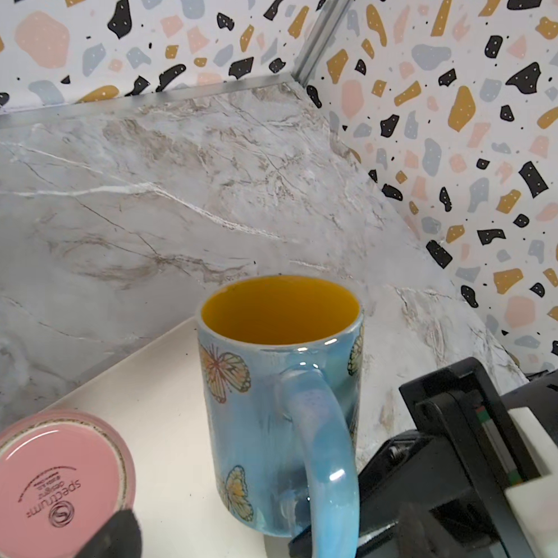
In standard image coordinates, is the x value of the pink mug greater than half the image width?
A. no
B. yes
A
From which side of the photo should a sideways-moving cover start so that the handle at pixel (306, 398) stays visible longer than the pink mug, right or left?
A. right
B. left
B
